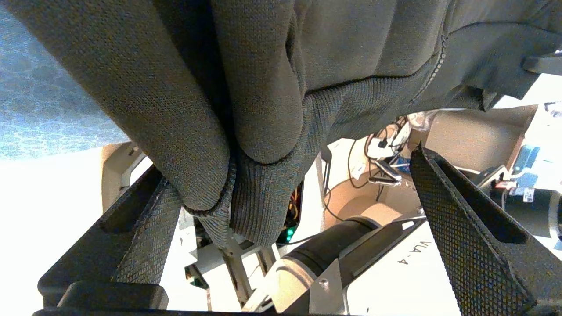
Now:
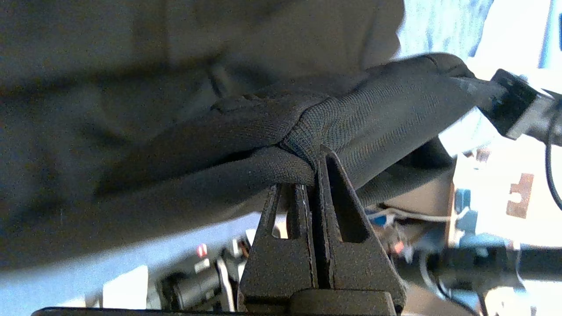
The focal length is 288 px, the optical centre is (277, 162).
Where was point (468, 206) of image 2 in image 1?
[529, 167]
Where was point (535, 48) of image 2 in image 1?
out of view
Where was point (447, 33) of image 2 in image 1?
out of view
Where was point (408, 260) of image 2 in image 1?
[527, 202]
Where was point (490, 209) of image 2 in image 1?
[548, 174]
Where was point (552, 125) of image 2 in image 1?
out of view
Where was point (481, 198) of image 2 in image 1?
[544, 160]
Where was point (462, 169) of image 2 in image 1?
[535, 123]
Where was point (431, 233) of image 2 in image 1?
hidden
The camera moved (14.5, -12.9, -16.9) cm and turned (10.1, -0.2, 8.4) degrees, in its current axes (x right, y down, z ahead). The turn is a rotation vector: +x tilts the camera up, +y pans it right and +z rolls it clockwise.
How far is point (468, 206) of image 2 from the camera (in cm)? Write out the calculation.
Match in image 1: (529, 167)
Lens distortion: small
Corrected for the turn = (529, 167) rotated by (-10.1, 0.2, -8.4) degrees = (534, 181)
Parallax in x = 534 - 468 = 66 px
Pixels from centre = 534 - 277 = 257 px
Depth = (focal length * move right - pixels from centre * move ahead) / parallax = (288 * 14.5 - 257 * (-16.9)) / 66 = (4176 - (-4343.3)) / 66 = 8519.3 / 66 = 129.1 cm
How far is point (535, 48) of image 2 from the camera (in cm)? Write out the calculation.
Match in image 1: out of view, so can't triangulate
Estimated depth ≈ 112.6 cm
